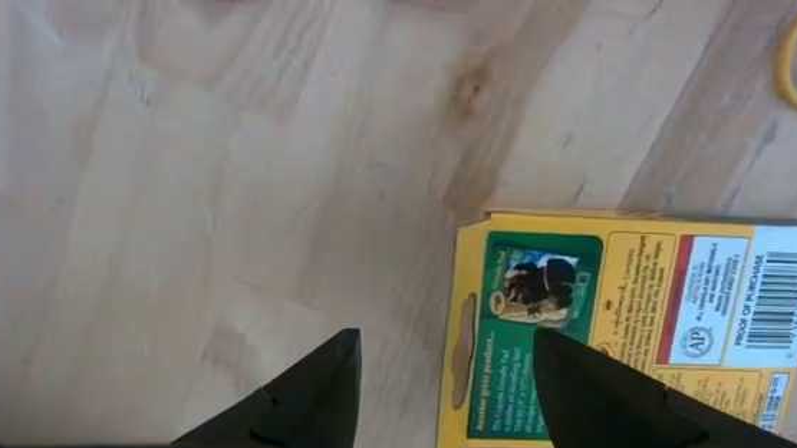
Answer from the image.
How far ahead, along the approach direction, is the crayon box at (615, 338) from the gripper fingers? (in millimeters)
Roughly 21 mm ahead of the tips.
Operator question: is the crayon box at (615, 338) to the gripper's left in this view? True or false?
false
